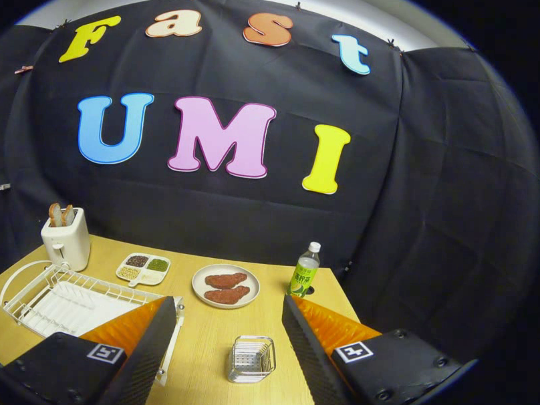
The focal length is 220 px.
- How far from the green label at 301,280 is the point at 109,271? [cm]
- Approx. 59.4 cm
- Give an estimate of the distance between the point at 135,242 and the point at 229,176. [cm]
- Approx. 49.9 cm
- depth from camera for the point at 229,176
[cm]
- Approx. 77.2 cm
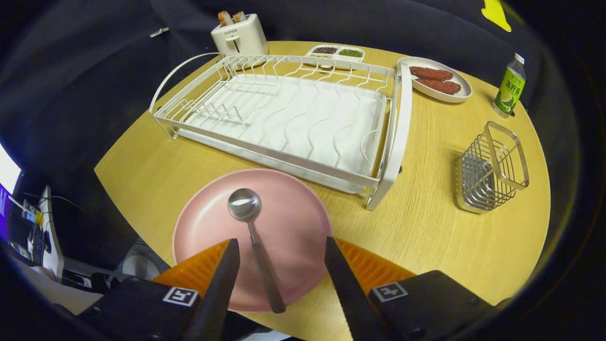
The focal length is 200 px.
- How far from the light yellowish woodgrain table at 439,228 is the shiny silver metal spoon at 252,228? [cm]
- Approx. 24.3 cm
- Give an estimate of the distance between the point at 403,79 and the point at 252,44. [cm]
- Approx. 42.2 cm
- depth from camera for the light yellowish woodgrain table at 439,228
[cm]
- Approx. 21.6 cm
